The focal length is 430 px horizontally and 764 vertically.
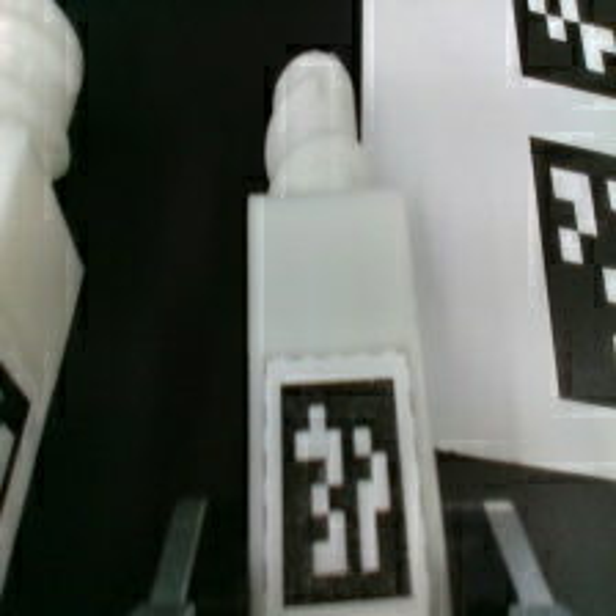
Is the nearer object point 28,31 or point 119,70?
point 28,31

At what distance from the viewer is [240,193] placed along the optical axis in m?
0.118

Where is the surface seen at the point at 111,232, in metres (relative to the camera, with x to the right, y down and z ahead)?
(-0.051, -0.010, 0.111)

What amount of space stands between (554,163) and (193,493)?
0.117 meters

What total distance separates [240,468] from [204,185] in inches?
1.79

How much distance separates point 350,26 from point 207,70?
0.151 feet

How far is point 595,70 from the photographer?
14.7 centimetres

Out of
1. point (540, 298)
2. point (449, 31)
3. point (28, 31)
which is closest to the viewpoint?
point (28, 31)

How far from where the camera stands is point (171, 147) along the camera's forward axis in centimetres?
12.0

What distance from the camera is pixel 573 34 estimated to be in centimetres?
15.0

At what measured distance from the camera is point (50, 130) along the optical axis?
0.312 ft

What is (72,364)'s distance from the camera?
10.1 cm

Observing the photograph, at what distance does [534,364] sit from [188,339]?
0.293 ft

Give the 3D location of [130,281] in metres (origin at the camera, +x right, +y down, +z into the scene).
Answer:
(-0.045, -0.003, 0.108)

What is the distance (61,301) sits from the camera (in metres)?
0.098

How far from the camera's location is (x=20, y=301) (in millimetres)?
83

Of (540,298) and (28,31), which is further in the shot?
(540,298)

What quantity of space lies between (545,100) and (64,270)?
14.1 cm

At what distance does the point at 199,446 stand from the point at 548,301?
0.095m

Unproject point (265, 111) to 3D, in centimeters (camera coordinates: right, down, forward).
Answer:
(-1.4, -3.2, 12.7)

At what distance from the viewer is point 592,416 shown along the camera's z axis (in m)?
0.112

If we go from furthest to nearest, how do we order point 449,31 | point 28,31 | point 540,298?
1. point 449,31
2. point 540,298
3. point 28,31

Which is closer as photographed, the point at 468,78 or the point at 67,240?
the point at 67,240
